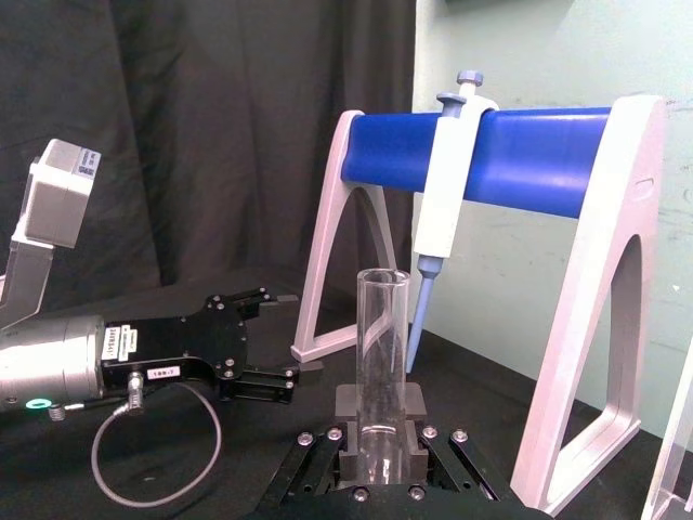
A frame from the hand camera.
Does the spot at 282,339 or the spot at 102,268 sit farther from the camera? -> spot at 102,268
Judging from the image, how far is the spot at 102,268 from the spot at 550,320? I need it in meters. -> 0.760
Say the depth of the spot at 522,376. I need it in meters. -> 0.467
